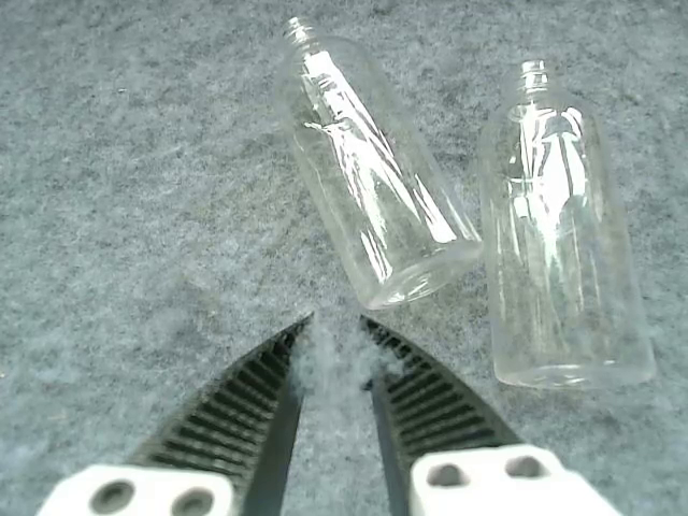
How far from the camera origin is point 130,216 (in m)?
0.186

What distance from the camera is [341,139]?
0.158 m

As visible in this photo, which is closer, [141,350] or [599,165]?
[141,350]

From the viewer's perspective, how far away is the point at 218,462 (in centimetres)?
8.3

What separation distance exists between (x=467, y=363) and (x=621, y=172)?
0.097m

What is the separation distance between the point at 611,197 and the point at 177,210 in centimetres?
16.4

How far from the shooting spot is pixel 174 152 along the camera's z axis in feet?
0.643

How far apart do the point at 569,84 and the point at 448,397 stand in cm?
16.0

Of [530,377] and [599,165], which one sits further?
[599,165]

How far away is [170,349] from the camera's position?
0.166 meters

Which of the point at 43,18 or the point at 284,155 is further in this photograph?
the point at 43,18

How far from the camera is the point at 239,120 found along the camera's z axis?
0.200m

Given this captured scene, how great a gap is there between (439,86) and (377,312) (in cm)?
10.1

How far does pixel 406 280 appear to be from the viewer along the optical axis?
0.149 meters

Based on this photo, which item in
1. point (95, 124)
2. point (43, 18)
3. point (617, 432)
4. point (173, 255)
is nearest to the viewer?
point (617, 432)

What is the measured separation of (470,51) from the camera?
210mm

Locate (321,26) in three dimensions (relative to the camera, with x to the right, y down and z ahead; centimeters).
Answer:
(-1.0, -10.3, 21.8)

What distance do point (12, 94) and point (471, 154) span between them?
0.197 m

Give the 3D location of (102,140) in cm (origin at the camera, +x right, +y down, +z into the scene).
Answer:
(-9.9, -4.8, 19.9)

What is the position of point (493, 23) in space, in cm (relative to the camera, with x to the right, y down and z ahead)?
(6.6, -10.4, 21.6)

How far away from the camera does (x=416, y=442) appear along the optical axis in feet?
0.295

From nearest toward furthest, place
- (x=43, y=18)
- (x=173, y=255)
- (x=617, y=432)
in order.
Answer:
1. (x=617, y=432)
2. (x=173, y=255)
3. (x=43, y=18)

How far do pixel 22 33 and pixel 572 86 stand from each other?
0.808 feet
